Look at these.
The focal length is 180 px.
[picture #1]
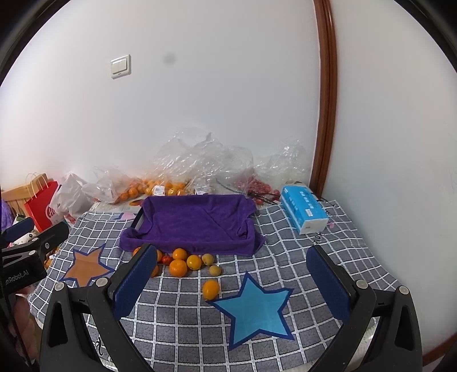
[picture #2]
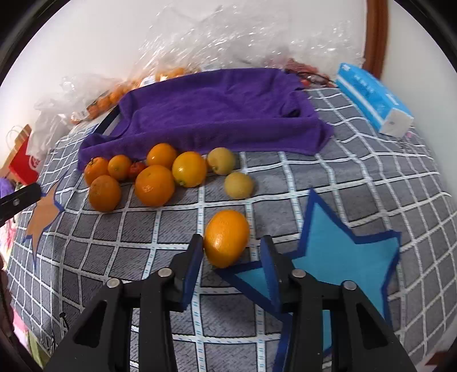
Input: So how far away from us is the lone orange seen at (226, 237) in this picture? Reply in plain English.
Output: Measured from the camera, the lone orange seen at (226, 237) is 109 mm away.
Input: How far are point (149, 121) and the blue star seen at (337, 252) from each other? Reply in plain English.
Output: As the crow flies, point (149, 121) to the blue star seen at (337, 252) is 304 mm.
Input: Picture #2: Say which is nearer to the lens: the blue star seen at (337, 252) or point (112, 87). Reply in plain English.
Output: Of the blue star seen at (337, 252) and point (112, 87), the lower depth value goes to the blue star seen at (337, 252).
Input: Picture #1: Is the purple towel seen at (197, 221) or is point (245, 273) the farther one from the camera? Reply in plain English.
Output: Out of the purple towel seen at (197, 221) and point (245, 273), the one further from the camera is the purple towel seen at (197, 221).
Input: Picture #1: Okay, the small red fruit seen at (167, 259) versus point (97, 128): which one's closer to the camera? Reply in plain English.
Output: Comparing the small red fruit seen at (167, 259) and point (97, 128), the smaller distance from the camera belongs to the small red fruit seen at (167, 259).
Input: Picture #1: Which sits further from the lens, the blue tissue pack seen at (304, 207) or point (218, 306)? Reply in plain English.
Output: Of the two, point (218, 306) and the blue tissue pack seen at (304, 207), the farther is the blue tissue pack seen at (304, 207).
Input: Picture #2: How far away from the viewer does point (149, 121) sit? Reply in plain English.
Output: The camera sees point (149, 121) at a depth of 249 mm.
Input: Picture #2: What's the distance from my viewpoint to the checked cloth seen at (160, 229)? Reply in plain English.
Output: The distance from the camera to the checked cloth seen at (160, 229) comes out to 146 mm.
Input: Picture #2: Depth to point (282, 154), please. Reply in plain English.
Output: Seen from the camera, point (282, 154) lies at a depth of 176 mm.
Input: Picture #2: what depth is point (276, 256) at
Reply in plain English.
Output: The camera is separated from point (276, 256) by 89 mm.
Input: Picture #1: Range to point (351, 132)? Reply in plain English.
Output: The distance from the camera to point (351, 132) is 479 mm.
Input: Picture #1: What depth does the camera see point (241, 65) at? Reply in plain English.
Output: Point (241, 65) appears at a camera distance of 498 mm.
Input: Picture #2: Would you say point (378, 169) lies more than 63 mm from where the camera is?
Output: yes
